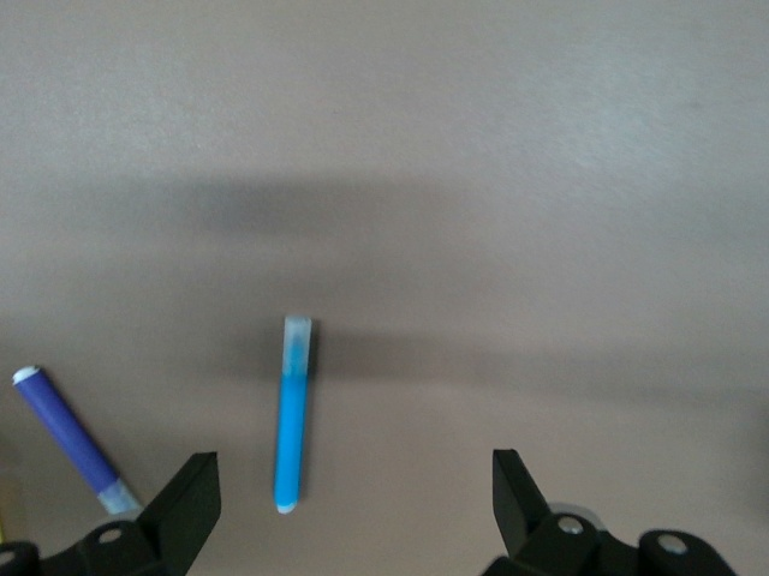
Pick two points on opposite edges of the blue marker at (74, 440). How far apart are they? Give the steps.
Actual span ~ 11.8 cm
Opposite edges: (21, 369), (126, 510)
Span in pixels = sqrt((126 - 21)**2 + (510 - 369)**2) = 176 px
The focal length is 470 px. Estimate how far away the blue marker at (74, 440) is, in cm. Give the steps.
Depth = focal length * actual span / span in pixels = 470 * 11.8 / 176 = 31.5 cm
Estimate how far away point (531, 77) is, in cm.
23.2
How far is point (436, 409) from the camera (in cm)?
28.4
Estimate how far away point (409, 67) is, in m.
0.24
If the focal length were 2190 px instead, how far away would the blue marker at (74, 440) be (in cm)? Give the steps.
Depth = focal length * actual span / span in pixels = 2190 * 11.8 / 176 = 146.8 cm
